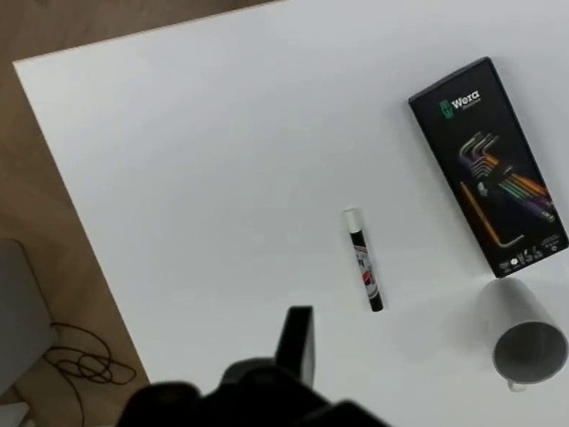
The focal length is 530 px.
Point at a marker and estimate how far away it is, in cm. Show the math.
Position in the image: (364, 261)
Edge pixels: (349, 208), (377, 311)
Span in pixels = √((377 − 349)² + (311 − 208)²) = 107 px
True span ≈ 14.7 cm
Distance from the camera = focal length × true span ÷ span in pixels = 530 × 14.7 ÷ 107 = 72.8 cm
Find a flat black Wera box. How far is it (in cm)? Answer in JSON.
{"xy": [490, 168], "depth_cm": 61.0}
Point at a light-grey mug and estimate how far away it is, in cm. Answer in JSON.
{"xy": [518, 318], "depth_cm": 58.0}
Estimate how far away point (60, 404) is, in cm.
171.0
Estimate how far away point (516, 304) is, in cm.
62.2
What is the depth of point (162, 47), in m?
0.602
